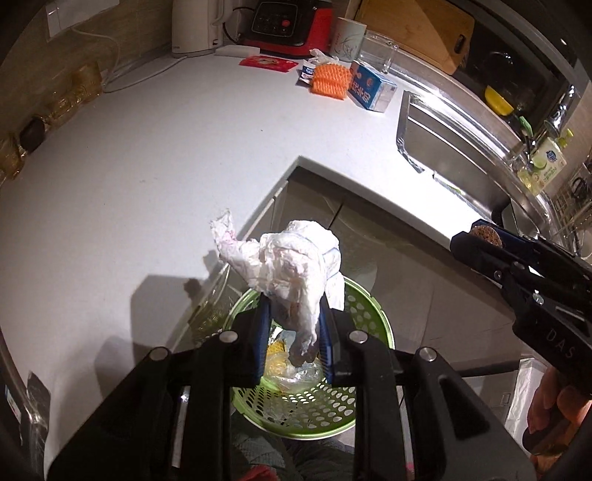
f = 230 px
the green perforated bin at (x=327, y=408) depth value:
32.3 centimetres.
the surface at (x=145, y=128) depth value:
24.4 centimetres.
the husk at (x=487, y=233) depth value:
10.5 centimetres.
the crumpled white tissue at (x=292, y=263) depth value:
9.5 centimetres.
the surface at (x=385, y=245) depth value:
31.4 centimetres.
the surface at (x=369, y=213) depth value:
28.2 centimetres.
